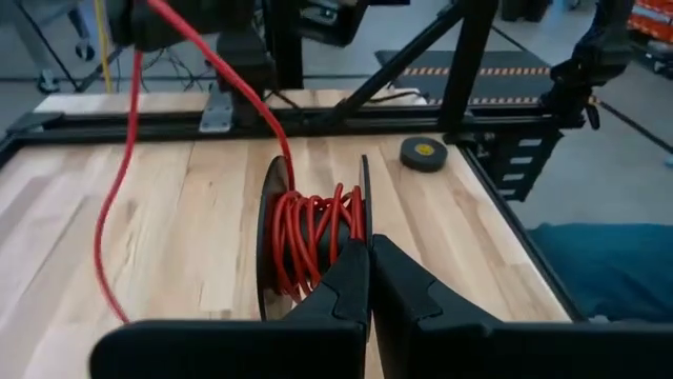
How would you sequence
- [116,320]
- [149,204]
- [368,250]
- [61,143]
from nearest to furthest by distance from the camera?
[368,250] → [116,320] → [149,204] → [61,143]

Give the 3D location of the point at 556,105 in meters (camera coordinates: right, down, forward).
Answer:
(0.427, -0.171, 0.664)

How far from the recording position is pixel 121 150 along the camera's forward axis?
568 mm

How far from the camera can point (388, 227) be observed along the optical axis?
46.6 centimetres

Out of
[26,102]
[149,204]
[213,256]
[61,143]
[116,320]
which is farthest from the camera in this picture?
[26,102]

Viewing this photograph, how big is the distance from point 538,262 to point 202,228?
1.435 ft

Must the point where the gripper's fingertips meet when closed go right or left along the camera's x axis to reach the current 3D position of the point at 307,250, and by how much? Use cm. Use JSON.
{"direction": "left", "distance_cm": 2.2}

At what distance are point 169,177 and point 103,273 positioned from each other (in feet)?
0.578

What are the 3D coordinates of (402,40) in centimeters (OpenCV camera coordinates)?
(59.2, -143.0, 319.2)

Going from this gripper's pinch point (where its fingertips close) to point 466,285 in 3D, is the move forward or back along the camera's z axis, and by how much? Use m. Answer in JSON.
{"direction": "forward", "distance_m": 0.292}

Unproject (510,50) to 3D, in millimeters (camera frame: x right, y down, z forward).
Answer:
(1561, -1300, 3081)

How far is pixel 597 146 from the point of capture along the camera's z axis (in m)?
1.962

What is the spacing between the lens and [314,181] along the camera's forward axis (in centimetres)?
53.0

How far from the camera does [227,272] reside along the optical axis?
1.316ft

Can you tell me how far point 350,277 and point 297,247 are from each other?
53 millimetres

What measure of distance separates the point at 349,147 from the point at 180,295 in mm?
352

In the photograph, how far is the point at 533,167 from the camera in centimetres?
71.4

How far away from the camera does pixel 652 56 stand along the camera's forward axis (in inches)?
108.63

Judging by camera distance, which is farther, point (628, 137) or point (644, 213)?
point (628, 137)

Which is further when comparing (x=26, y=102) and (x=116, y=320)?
(x=26, y=102)

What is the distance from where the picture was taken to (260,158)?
0.568 metres

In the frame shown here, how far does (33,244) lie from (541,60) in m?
3.505

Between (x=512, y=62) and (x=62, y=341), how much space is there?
3.309 meters

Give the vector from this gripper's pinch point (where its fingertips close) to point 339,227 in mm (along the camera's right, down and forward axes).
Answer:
(-10, -6, 17)

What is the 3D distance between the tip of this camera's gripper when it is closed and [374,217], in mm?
372

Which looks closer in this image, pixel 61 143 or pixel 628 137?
pixel 61 143

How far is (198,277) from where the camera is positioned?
39.3cm
